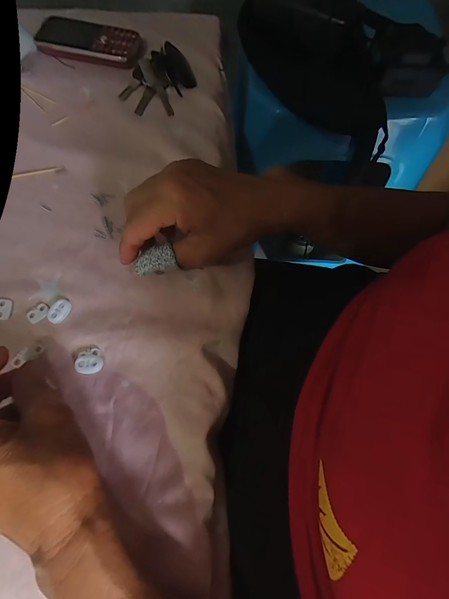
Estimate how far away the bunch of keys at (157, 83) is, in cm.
35.4
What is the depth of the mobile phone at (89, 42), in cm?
36.9
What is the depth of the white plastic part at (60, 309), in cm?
26.7
